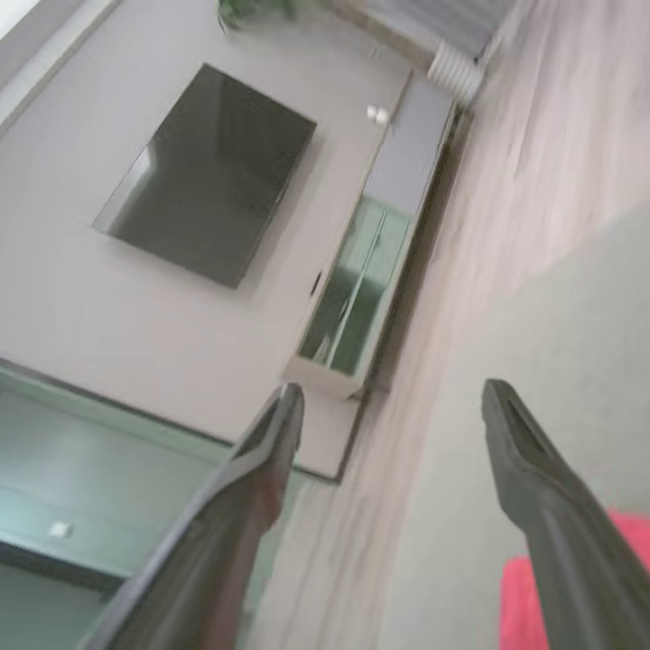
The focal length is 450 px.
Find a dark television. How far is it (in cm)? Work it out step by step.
Pixel: (207, 171)
Opposite edges: (147, 144), (276, 210)
Span in pixels = sqrt((276 - 147)**2 + (210 - 144)**2) = 145 px
Actual span ~ 72.4 cm
Depth = focal length * actual span / span in pixels = 450 * 72.4 / 145 = 224.7 cm
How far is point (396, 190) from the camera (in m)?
2.457
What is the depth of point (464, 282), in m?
1.792
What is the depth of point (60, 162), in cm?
213.6
